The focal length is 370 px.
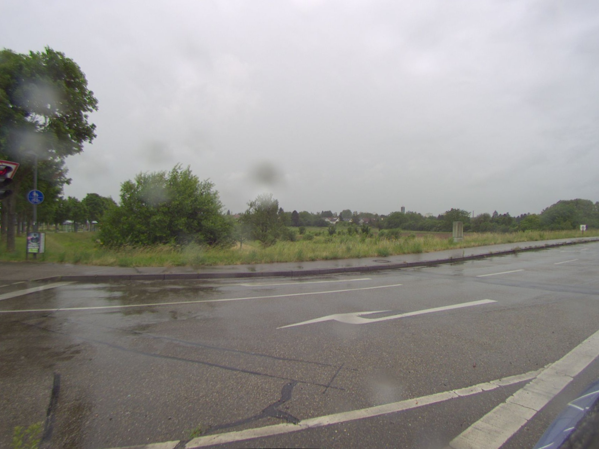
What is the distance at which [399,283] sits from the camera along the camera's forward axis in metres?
9.75

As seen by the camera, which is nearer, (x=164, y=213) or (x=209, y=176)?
(x=164, y=213)

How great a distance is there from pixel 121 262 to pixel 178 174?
11.5 m

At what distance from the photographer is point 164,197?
68.5 ft

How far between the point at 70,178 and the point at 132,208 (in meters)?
3.67

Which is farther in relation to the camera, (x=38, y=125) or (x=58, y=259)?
(x=38, y=125)

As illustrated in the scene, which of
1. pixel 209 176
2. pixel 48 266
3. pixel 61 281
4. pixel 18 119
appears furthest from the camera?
pixel 209 176

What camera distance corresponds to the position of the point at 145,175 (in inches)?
962

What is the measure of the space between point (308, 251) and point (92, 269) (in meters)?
8.16

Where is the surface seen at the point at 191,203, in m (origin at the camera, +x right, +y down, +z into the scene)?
(-6.62, -1.24, 22.34)

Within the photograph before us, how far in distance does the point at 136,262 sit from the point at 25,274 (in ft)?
11.2

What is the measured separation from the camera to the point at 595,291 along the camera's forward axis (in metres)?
8.54

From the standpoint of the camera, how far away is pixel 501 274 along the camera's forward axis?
1156 cm

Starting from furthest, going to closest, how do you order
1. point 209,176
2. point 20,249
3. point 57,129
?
point 209,176
point 20,249
point 57,129

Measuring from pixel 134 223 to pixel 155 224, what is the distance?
1.30 m

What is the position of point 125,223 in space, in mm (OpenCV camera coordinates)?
(-9730, -72, 20354)

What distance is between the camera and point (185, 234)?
76.4 feet

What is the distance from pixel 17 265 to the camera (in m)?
13.4

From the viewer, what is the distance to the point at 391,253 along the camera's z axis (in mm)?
17053

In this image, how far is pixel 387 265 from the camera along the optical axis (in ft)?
45.5

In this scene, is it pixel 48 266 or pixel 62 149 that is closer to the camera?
pixel 48 266

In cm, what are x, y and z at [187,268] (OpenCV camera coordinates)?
(-392, 146, 1274)

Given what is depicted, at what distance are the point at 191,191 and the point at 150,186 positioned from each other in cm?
270
